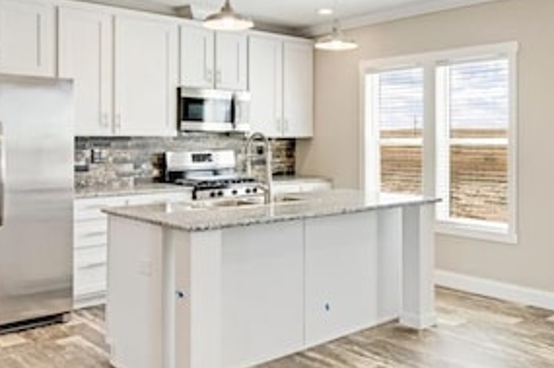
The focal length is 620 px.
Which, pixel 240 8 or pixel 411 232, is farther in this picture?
pixel 240 8

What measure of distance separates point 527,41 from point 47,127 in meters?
3.62

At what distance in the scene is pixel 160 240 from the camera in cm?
333

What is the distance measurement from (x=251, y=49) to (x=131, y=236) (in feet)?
10.3

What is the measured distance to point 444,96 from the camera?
5268 mm

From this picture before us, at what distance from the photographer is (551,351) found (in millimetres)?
3676

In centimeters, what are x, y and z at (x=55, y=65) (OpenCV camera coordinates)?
(-169, -94, 505)

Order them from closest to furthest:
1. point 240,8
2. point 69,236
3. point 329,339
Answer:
point 329,339 < point 69,236 < point 240,8

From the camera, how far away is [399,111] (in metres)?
5.70

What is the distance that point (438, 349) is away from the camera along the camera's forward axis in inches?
150

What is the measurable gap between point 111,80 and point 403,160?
8.69 ft

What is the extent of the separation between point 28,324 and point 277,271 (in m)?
2.01

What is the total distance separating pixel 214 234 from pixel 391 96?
316 centimetres

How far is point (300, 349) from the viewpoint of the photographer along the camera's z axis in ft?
12.7

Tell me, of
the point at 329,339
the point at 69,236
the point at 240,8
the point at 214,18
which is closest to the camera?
the point at 214,18

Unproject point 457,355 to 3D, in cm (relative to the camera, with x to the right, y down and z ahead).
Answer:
(110, 103, 369)

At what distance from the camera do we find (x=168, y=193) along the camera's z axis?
533cm

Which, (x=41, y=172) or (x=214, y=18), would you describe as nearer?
(x=214, y=18)

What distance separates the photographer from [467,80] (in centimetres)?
510

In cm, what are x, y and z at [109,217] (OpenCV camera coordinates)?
(-93, 18, 373)

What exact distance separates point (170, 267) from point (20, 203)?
5.61 ft

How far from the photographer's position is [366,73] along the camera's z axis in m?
5.97
